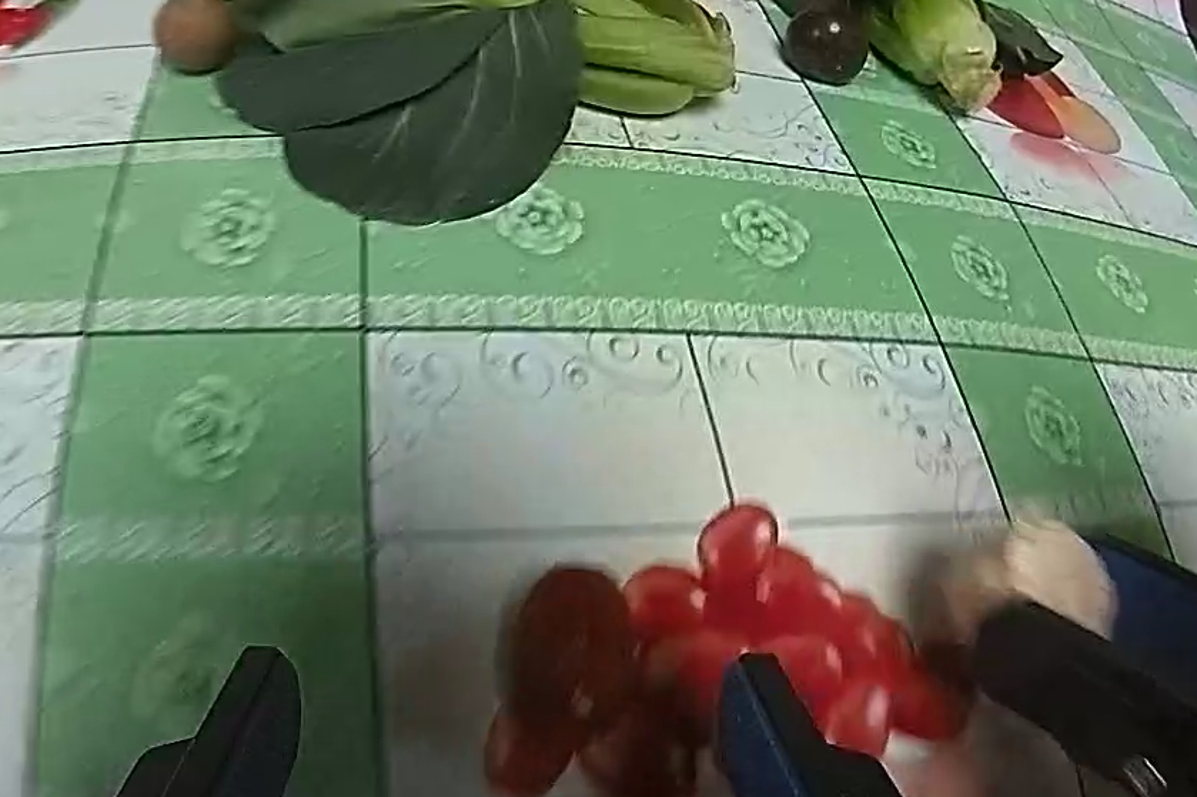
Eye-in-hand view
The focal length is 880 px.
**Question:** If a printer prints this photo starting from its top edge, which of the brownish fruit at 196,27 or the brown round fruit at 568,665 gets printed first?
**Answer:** the brownish fruit

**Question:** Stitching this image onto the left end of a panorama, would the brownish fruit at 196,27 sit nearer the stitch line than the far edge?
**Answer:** no

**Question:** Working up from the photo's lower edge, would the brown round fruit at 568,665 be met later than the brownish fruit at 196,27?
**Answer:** no

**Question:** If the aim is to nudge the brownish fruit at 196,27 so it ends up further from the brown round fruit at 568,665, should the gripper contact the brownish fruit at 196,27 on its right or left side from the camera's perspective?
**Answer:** right

